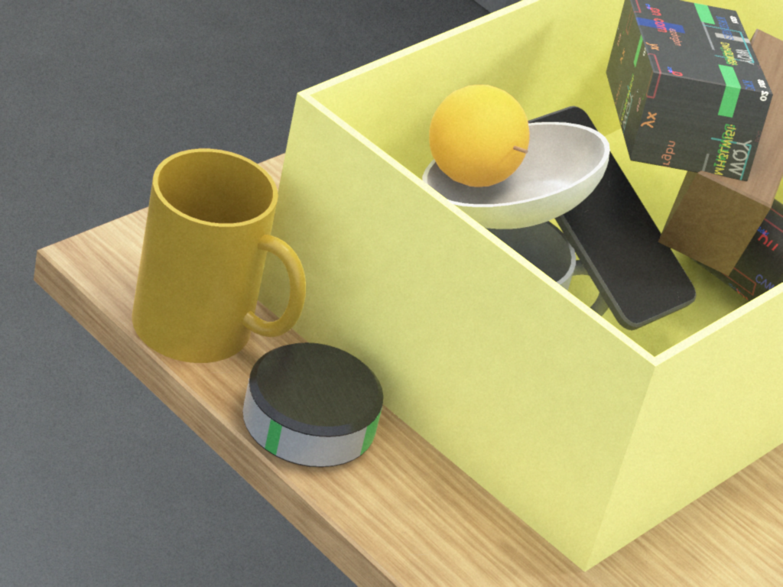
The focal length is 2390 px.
Q1. Could you tell me how far apart the can at column 313, row 404 and the phone at column 622, row 244 really are?
A1. 0.25 meters

Q2. Is the bowl at column 537, row 180 in excess of 2 meters from the lens? (yes/no)
A2. No

Q3. What's the distance to the can at column 313, row 404 from the camera position?
A3. 1.47 meters

Q4. How far is it from pixel column 297, row 161 over to the mug at column 209, row 260?
A4. 0.09 meters

Q5. Find the distance between the bowl at column 537, row 180 and pixel column 60, row 294.
A5. 0.33 meters

